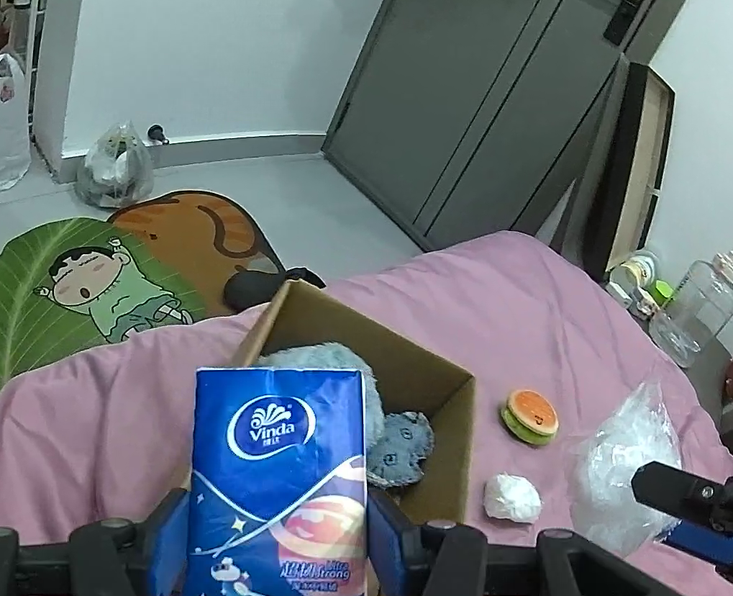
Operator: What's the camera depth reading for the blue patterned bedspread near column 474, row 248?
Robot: not visible
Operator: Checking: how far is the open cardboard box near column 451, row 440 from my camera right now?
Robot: about 0.354 meters
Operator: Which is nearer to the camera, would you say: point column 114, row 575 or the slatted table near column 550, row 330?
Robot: slatted table not found
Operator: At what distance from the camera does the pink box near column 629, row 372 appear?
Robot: pink box not visible
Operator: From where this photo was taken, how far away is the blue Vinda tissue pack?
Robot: about 0.128 meters
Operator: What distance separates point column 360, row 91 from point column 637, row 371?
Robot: about 1.292 meters
